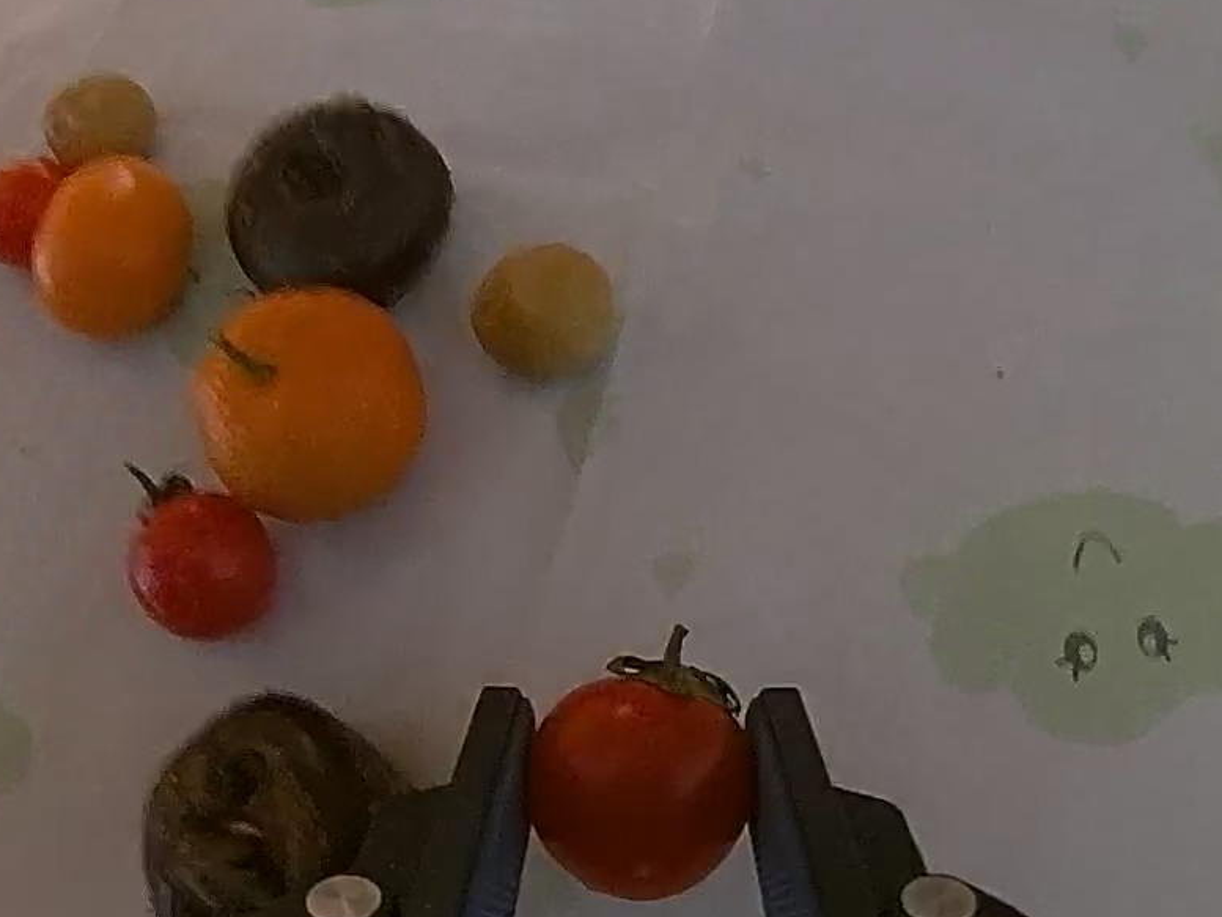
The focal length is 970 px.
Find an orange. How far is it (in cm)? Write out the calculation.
Pixel: (312, 406)
Opposite edges: (280, 291), (339, 517)
Size in pixels = sqrt((339 - 280)**2 + (517 - 291)**2) = 234 px
True size ~ 3.8 cm
Distance = focal length * true size / size in pixels = 970 * 3.8 / 234 = 15.8 cm
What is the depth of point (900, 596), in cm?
15.6
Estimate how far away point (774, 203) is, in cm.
18.5
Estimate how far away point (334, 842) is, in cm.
12.7
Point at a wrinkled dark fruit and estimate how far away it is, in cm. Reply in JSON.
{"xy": [260, 804], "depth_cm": 13.0}
